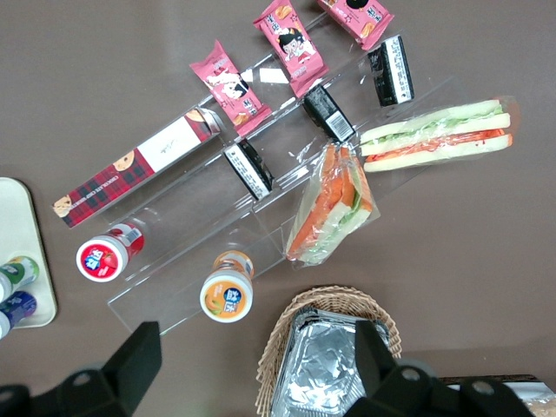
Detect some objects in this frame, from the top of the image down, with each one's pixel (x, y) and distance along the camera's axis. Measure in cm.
pink snack packet: [366, 20]; 45.9 cm
pink snack packet: [280, 23]; 45.3 cm
small black package: [388, 63]; 39.8 cm
pink snack packet: [218, 72]; 46.3 cm
small black package: [318, 103]; 40.5 cm
wrapped sandwich: [488, 126]; 30.8 cm
red plaid cookie box: [155, 155]; 43.7 cm
small black package: [246, 162]; 41.2 cm
wrapped sandwich: [336, 200]; 32.3 cm
clear acrylic stand: [208, 212]; 56.6 cm
white tray: [19, 232]; 56.4 cm
wicker basket: [336, 299]; 56.1 cm
foil-wrapped package: [318, 376]; 58.8 cm

